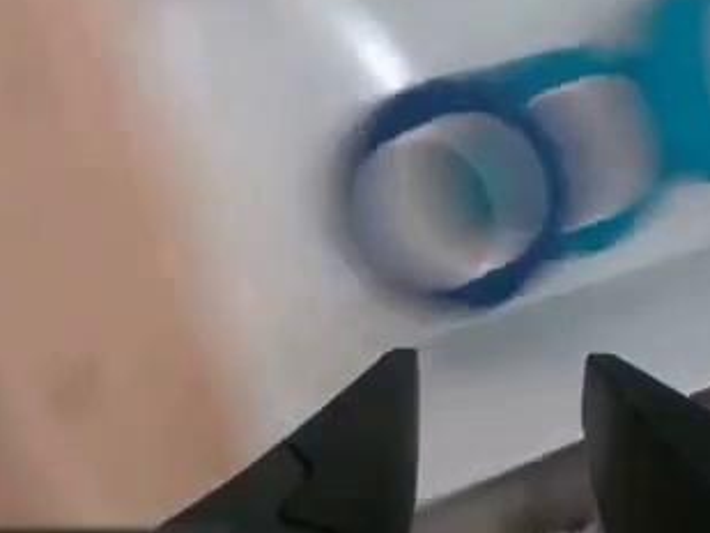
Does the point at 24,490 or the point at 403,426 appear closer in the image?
the point at 403,426

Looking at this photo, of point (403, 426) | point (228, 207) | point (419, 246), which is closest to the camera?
point (403, 426)

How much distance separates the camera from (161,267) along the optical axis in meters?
0.224

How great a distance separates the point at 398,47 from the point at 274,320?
89mm

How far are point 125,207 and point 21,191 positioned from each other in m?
0.027

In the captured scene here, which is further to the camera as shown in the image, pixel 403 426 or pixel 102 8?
pixel 102 8

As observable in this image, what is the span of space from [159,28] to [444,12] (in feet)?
0.266

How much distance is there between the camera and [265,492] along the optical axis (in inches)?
2.63

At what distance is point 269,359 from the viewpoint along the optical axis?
0.232 m

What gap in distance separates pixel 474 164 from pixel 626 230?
60 millimetres

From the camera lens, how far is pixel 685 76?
197mm

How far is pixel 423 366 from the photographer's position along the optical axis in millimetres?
213

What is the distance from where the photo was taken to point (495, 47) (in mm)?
225

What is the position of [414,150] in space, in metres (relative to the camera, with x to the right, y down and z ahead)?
(0.016, -0.030, 0.195)

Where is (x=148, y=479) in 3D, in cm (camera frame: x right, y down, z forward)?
(-6.1, 6.4, 23.4)

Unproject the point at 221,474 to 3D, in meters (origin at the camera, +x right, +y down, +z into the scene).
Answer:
(-0.040, 0.064, 0.238)

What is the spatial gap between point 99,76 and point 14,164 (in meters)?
0.033

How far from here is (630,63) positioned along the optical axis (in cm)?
20.7

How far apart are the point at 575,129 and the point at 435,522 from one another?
0.132 m

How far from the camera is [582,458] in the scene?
0.252 m

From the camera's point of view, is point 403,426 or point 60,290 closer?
point 403,426

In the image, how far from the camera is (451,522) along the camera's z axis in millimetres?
242

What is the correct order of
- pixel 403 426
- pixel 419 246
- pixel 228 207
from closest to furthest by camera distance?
pixel 403 426 → pixel 419 246 → pixel 228 207
